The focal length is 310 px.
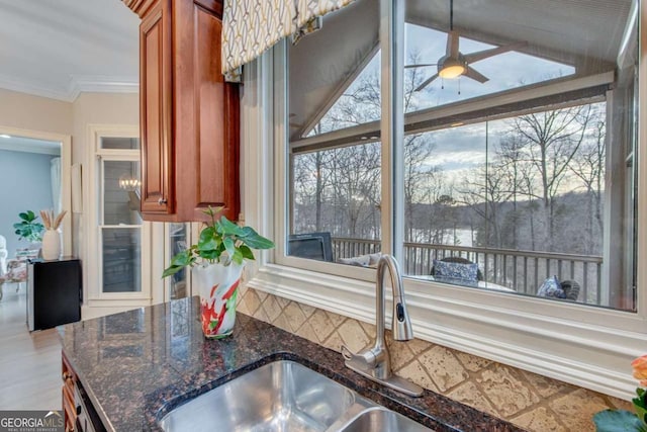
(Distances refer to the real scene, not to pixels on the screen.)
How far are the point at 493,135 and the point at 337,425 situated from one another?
1806 mm

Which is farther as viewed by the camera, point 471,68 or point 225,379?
point 471,68

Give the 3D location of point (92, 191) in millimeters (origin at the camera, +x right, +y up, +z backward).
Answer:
(-2713, 285, -3592)

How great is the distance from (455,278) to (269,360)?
70 cm

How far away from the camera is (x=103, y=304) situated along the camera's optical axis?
3662 millimetres

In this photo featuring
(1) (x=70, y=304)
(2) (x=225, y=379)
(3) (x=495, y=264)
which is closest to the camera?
(2) (x=225, y=379)

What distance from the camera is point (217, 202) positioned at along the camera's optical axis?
146 centimetres

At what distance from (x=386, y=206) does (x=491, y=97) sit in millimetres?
1569

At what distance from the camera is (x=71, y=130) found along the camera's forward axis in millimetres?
3934

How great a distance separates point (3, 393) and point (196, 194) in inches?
99.4

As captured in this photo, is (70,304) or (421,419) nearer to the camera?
(421,419)

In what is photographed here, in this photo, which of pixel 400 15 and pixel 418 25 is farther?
pixel 418 25

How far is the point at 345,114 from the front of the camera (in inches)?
59.1

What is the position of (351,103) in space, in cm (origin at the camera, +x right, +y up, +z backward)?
(13, 54, -147)

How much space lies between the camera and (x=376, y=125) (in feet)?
3.98

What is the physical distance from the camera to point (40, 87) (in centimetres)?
366

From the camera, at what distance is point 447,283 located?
2.96ft

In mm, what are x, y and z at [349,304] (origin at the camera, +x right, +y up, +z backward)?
(88, -301, -1045)

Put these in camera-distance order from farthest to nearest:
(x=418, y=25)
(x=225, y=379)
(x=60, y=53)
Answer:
(x=60, y=53)
(x=418, y=25)
(x=225, y=379)

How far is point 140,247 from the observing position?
3703 millimetres

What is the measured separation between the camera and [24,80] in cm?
350

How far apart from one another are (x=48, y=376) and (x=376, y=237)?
3.14m

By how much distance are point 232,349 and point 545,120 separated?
1.76 meters
